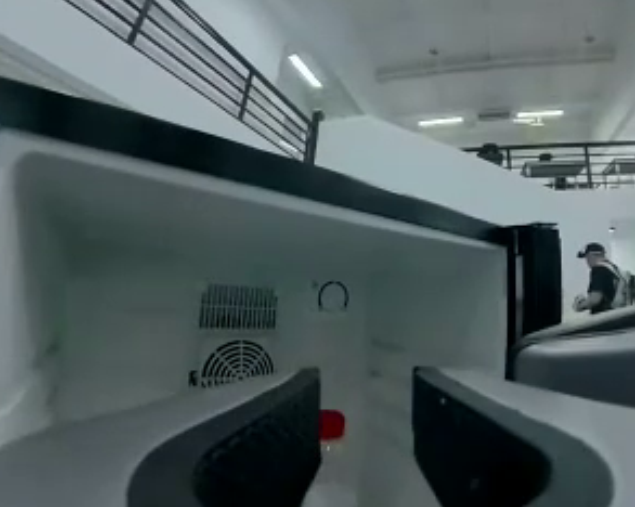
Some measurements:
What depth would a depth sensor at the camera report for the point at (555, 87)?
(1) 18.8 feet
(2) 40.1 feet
1
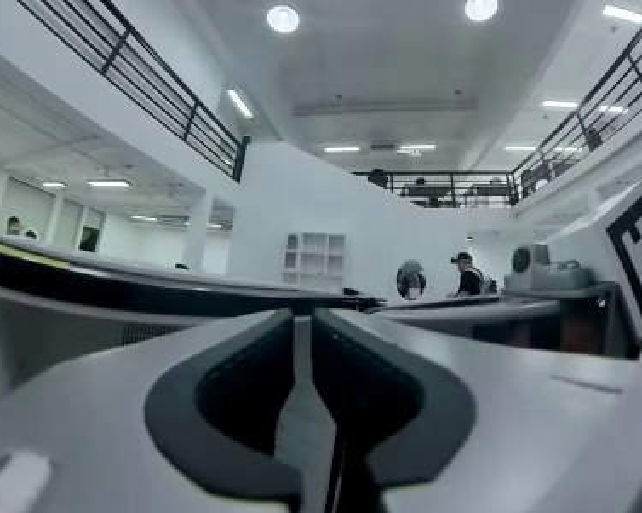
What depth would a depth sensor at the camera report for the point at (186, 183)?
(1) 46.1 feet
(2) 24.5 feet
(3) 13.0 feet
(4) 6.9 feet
3
